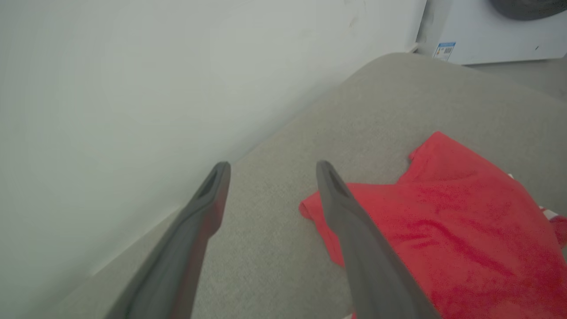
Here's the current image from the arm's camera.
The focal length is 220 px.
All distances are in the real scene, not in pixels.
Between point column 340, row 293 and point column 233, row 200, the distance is 0.204 meters.
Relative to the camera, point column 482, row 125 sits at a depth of 0.387 meters.
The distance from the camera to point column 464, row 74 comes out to 0.507 meters.
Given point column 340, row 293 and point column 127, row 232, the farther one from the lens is point column 127, row 232.
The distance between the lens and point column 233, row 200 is 0.359 meters.
